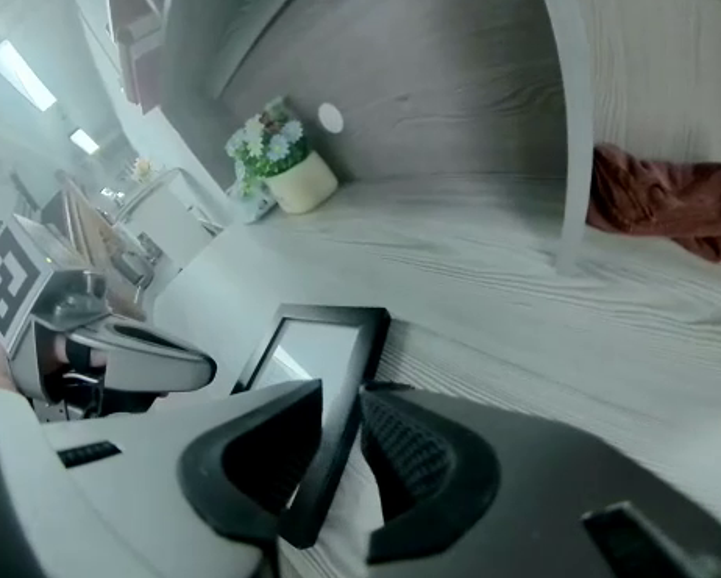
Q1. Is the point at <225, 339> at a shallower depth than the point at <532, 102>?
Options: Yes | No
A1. No

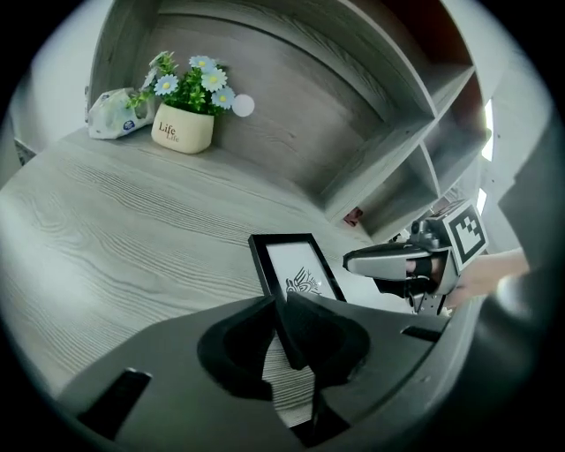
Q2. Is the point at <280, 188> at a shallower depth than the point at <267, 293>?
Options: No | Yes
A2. No

